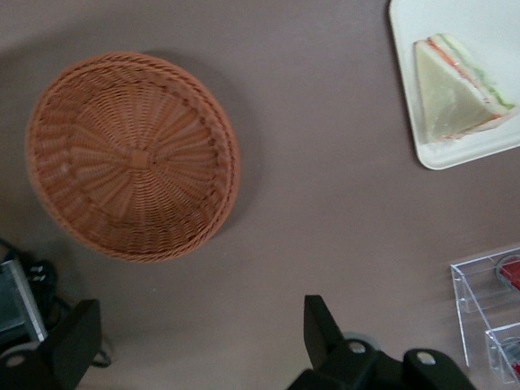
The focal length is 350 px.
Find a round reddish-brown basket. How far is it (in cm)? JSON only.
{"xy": [133, 157], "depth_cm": 51.2}
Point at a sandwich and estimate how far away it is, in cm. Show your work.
Position in the image: (462, 102)
Opposite edges: (458, 41), (472, 132)
Size in pixels = sqrt((472 - 458)**2 + (132 - 41)**2) = 92 px
Actual size ~ 12.6 cm
Distance from the camera = focal length * actual size / size in pixels = 350 * 12.6 / 92 = 47.9 cm
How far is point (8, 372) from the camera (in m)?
0.09
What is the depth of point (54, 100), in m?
0.45
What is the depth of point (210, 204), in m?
0.52
